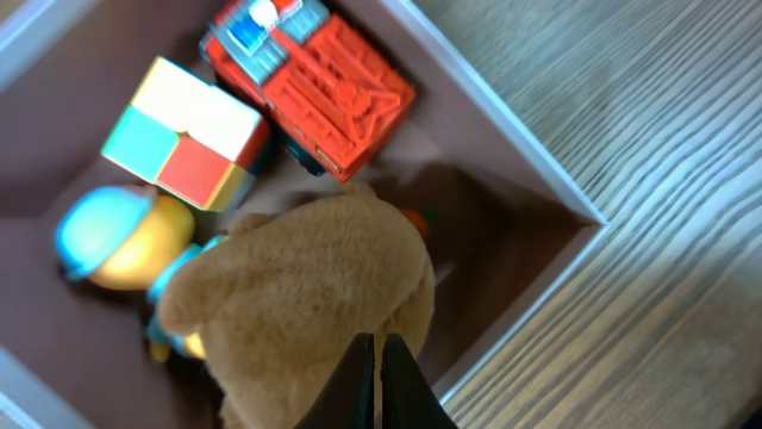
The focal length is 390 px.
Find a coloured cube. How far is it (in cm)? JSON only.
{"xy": [188, 137], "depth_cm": 16.4}
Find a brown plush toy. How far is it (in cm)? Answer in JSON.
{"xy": [316, 275], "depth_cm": 13.2}
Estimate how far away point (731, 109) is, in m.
0.24
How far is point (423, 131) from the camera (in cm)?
22.1
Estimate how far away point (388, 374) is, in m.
0.07
